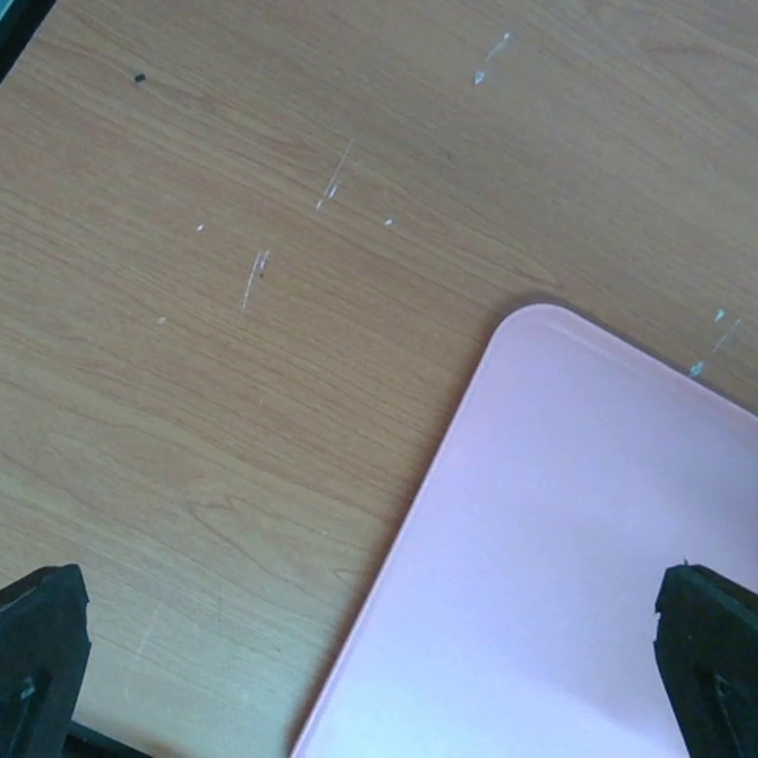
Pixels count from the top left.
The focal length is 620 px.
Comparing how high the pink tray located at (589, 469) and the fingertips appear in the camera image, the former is higher.
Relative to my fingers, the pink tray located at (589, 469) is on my right.
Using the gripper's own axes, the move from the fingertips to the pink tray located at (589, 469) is 0.125 m to the right, 0.123 m down and 0.229 m forward.
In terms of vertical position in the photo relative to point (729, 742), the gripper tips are further up.
